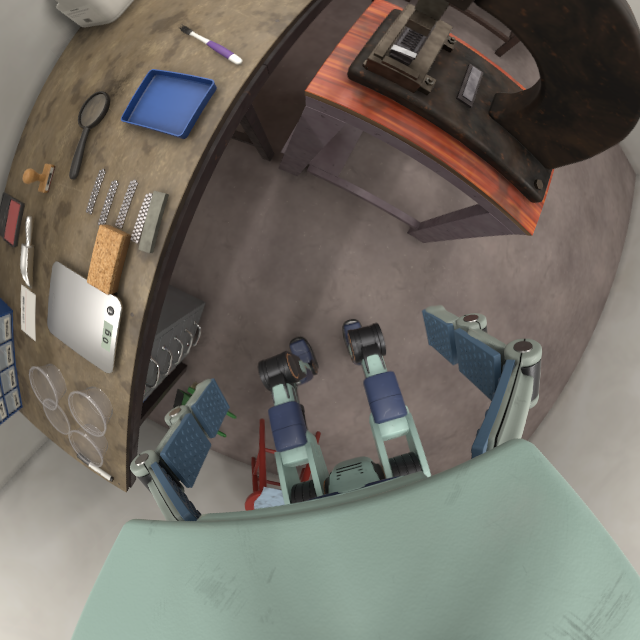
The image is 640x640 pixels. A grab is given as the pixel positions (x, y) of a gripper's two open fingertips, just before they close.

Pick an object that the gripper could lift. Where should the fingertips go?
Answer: [[143, 219], [165, 225]]

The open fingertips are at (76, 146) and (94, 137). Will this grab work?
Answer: Yes

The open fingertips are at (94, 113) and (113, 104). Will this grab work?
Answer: No

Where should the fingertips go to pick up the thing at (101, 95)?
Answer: [[75, 146], [96, 132]]

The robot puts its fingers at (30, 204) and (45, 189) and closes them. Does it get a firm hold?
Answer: No

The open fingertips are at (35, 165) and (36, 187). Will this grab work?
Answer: Yes

